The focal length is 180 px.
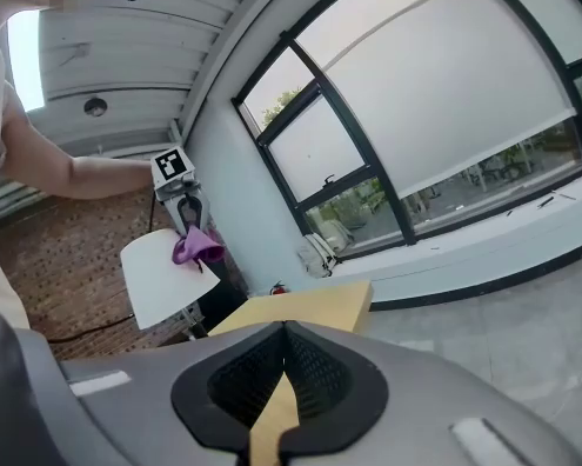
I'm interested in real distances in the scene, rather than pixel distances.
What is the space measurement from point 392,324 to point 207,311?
5.646 feet

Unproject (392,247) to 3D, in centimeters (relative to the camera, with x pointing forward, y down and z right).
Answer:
(137.4, 12.2, 84.5)

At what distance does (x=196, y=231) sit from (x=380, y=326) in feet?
4.537

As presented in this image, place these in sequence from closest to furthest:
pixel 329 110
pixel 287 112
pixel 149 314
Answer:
pixel 149 314 → pixel 329 110 → pixel 287 112

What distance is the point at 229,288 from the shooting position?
1.763 m

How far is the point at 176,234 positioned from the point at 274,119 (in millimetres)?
1619

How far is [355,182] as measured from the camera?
1.392 metres

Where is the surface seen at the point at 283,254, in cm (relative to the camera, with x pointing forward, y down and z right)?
(174.8, 21.6, -6.9)

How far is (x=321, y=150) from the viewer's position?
1.469 meters

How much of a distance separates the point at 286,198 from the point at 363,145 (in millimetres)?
901

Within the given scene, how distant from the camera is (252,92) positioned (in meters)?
1.661

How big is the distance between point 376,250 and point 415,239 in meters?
0.342

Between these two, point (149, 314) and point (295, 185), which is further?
point (295, 185)

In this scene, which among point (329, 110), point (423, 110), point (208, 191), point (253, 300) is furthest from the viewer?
point (208, 191)

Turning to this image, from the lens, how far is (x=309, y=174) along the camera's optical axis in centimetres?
162.5

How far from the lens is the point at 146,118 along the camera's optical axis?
1.560m

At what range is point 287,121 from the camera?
1522 mm

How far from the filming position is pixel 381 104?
1.057 m

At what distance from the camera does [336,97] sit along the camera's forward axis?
117.0cm

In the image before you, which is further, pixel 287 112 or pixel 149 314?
pixel 287 112

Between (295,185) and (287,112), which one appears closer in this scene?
(287,112)

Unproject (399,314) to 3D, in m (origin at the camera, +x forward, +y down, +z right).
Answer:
(1.154, 0.613, 0.817)

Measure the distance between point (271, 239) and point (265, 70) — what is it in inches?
70.52
